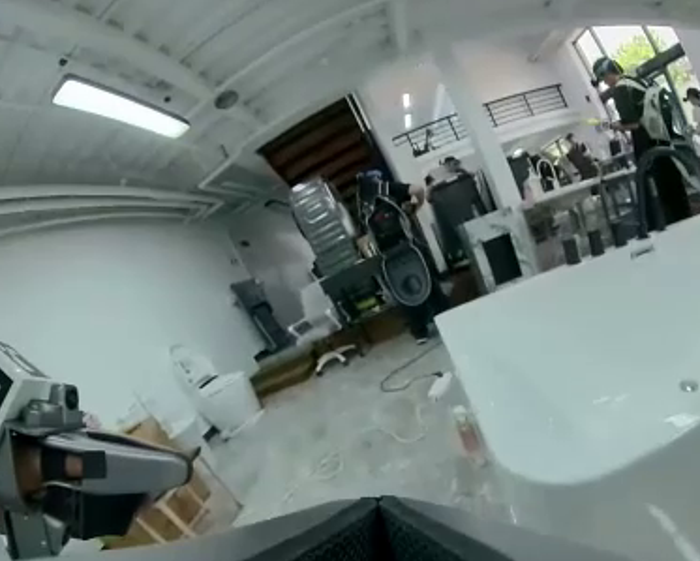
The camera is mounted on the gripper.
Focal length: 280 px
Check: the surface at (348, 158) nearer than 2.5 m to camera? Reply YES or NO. NO.
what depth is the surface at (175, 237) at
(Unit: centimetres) 344.8 cm.
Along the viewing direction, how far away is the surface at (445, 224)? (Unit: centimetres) 312.3 cm.
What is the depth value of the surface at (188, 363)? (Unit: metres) 2.689 m.
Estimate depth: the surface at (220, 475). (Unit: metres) 1.674 m.
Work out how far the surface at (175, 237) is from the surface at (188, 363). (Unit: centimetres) 165.7 cm.
